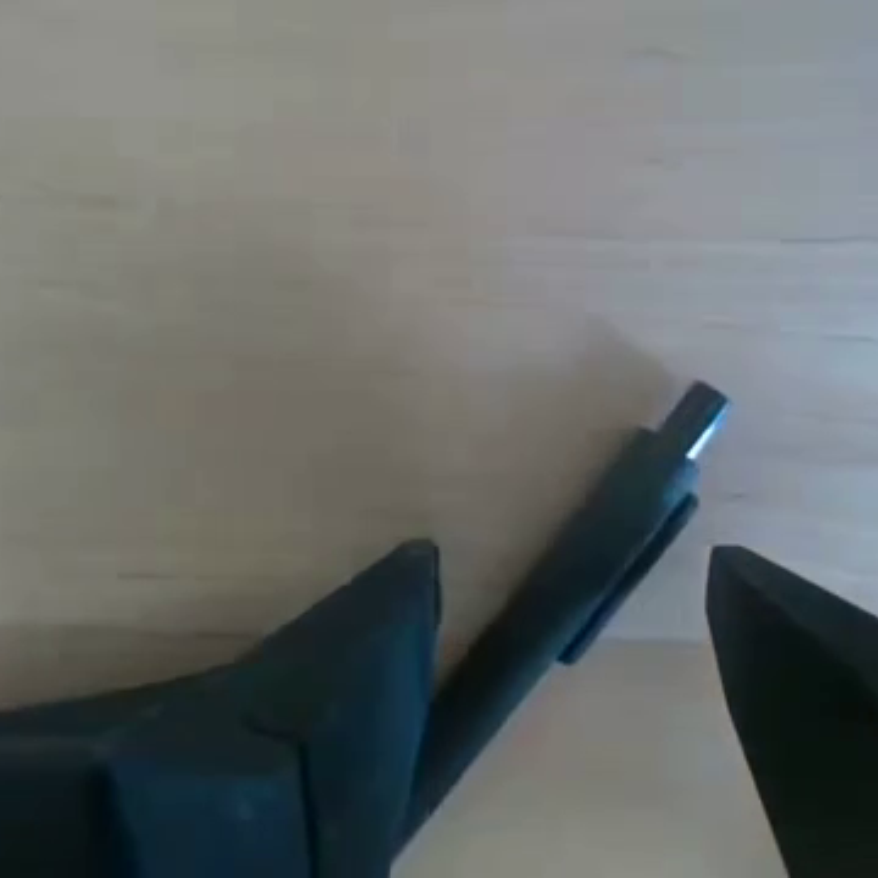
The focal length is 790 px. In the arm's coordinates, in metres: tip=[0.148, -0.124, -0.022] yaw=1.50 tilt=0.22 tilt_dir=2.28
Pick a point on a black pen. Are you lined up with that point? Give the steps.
Black pen: pixel (618, 549)
Spot straight below the gripper: (585, 574)
Gap right in the picture: about 0.000 m
Gap up in the picture: about 0.009 m
Picture right, in the arm's axes = (cos(yaw), sin(yaw)) = (cos(1.50), sin(1.50)) = (0.071, 0.997)
Picture up, in the arm's axes = (-sin(yaw), cos(yaw)) = (-0.997, 0.071)
Move = gap right * picture right + gap up * picture up = 0.000 * (0.071, 0.997) + 0.009 * (-0.997, 0.071) = (-0.009, 0.001) m
Target = tip + move = (0.148, -0.124) + (-0.009, 0.001) = (0.139, -0.123) m
Length of the move = sqrt((-0.009)^2 + 0.001^2) = 0.009 m
Lined up (within 0.02 m)? 0.009 < 0.02, so yes
